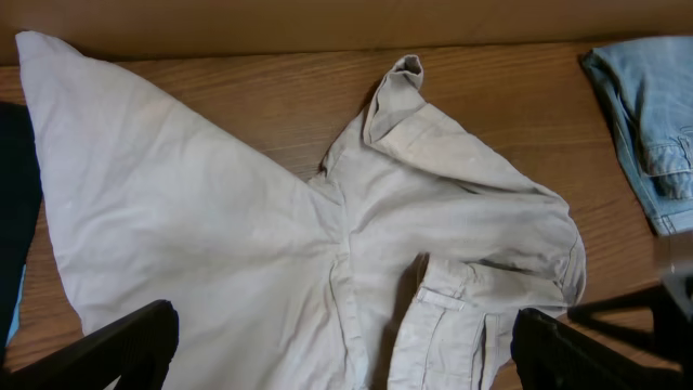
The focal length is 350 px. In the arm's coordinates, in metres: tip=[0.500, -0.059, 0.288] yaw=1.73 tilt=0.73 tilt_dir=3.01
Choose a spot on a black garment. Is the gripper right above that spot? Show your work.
Black garment: pixel (20, 189)
Going straight down, the gripper lands at: (277, 289)
Offset right in the picture ~ -0.244 m
Offset up in the picture ~ 0.092 m
Picture right, in the arm's axes = (cos(yaw), sin(yaw)) = (cos(1.73), sin(1.73)) = (-0.159, 0.987)
Picture up, in the arm's axes = (-sin(yaw), cos(yaw)) = (-0.987, -0.159)
Move = offset right * picture right + offset up * picture up = -0.244 * (-0.159, 0.987) + 0.092 * (-0.987, -0.159) = (-0.052, -0.255) m
New position = tip + move = (0.500, -0.059) + (-0.052, -0.255) = (0.448, -0.314) m
Distance to move = sqrt((-0.052)**2 + (-0.255)**2) = 0.260 m
Lined up (within 0.02 m)? 0.260 >= 0.02, so no
